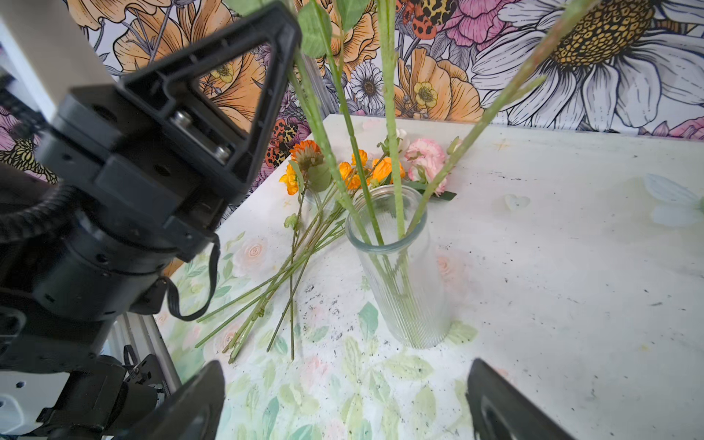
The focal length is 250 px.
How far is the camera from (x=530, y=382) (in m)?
0.26

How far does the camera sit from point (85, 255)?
12.9cm

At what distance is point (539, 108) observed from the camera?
45.8 centimetres

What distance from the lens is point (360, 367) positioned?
0.33 metres

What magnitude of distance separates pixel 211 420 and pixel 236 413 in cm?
34.6

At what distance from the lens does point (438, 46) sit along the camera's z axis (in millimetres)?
492

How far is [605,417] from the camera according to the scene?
229 mm

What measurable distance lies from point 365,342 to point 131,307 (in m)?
0.27

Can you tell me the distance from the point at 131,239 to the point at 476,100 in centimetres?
61.3

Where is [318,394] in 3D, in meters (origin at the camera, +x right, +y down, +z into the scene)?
(-0.035, 0.203, 0.331)

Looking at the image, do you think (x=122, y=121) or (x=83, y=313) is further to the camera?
(x=83, y=313)

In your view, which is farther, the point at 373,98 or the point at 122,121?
the point at 373,98

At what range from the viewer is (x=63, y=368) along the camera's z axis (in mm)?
159

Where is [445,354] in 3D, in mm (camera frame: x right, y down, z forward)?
(124, 140, 305)

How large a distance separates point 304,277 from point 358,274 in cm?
10.5

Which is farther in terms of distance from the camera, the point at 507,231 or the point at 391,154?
the point at 507,231

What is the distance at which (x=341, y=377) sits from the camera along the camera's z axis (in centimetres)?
33.2

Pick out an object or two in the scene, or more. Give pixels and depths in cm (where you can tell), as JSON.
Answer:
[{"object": "loose pink flower", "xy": [426, 160], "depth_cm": 41.9}, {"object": "clear ribbed glass vase", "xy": [396, 274]}]
